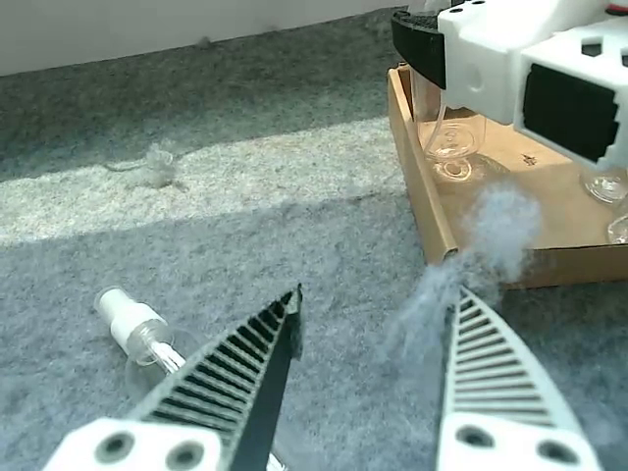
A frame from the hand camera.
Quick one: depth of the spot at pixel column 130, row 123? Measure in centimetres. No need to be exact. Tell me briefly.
Depth: 35cm.

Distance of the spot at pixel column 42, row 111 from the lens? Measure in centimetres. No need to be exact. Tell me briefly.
It's 37cm away.

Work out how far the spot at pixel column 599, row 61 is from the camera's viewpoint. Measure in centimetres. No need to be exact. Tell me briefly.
That's 14cm.

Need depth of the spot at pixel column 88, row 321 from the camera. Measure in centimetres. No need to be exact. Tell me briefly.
25cm, roughly.

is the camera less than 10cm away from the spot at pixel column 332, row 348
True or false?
False

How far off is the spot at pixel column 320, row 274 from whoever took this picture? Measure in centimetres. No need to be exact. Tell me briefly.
Roughly 25cm.

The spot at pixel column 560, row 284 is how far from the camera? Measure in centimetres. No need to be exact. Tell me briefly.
It's about 23cm away.

